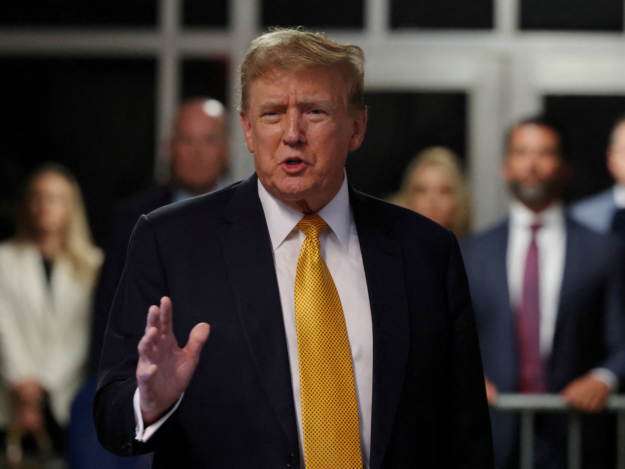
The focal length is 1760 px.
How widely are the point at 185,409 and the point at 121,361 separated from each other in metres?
0.14

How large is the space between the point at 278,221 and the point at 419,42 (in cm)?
829

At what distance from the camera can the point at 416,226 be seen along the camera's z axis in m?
3.62

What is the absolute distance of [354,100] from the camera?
11.1 feet

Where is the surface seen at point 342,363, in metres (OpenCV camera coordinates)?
(0.05, 0.24, 3.27)

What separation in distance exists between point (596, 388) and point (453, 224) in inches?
64.8

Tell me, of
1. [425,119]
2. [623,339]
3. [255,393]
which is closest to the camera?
[255,393]

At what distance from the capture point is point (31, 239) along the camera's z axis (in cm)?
880

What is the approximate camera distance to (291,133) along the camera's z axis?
3.19m

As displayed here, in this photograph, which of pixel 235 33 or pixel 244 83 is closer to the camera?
pixel 244 83

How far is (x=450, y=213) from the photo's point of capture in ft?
27.4

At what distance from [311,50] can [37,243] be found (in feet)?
18.8

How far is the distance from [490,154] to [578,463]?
184 inches

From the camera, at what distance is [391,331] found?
3.32 m

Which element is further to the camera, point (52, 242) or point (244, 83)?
point (52, 242)

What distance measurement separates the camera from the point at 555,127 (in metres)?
7.62

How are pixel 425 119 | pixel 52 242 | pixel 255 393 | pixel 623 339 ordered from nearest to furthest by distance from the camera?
pixel 255 393, pixel 623 339, pixel 52 242, pixel 425 119

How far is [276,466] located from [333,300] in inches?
14.6

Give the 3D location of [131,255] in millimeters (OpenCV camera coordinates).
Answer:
(-340, 39, 3297)

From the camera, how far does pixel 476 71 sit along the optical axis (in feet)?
38.0

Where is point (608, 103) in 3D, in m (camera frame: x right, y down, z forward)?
(1.92, -0.85, 11.41)

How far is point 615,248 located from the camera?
7165 millimetres

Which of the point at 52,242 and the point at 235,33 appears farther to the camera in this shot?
the point at 235,33
